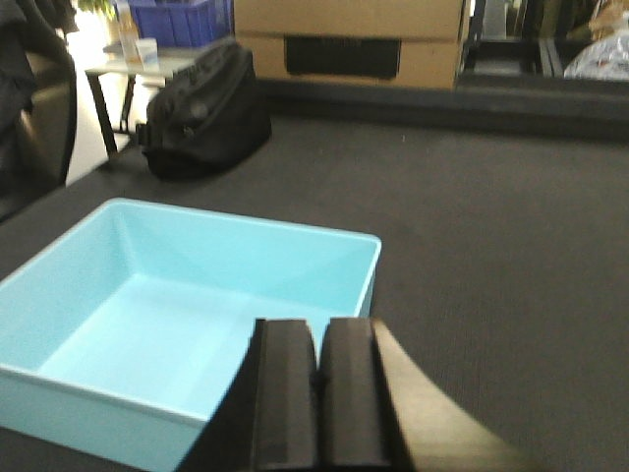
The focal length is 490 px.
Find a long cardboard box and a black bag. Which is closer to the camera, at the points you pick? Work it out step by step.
Long cardboard box: pixel (349, 40), depth ~ 107.7 cm
Black bag: pixel (201, 109), depth ~ 83.3 cm
Comparison: 83.3 < 107.7
Answer: black bag
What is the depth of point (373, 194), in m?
0.783
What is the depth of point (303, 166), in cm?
86.5
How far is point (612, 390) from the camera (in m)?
0.447
